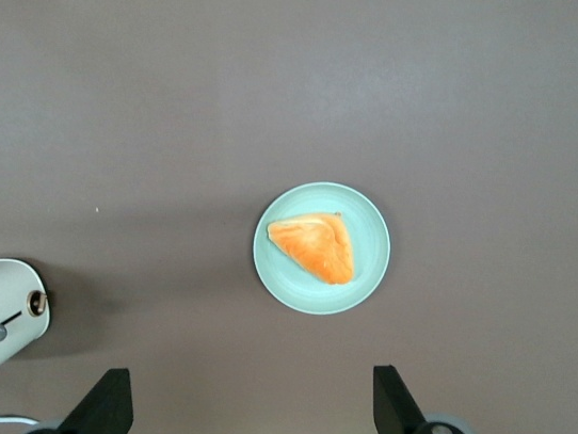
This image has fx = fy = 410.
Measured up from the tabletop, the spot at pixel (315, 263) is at 3.1 cm.
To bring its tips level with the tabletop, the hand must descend 47.1 cm.
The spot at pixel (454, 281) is 0.0 cm above the tabletop.
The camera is 61.3 cm above the tabletop.
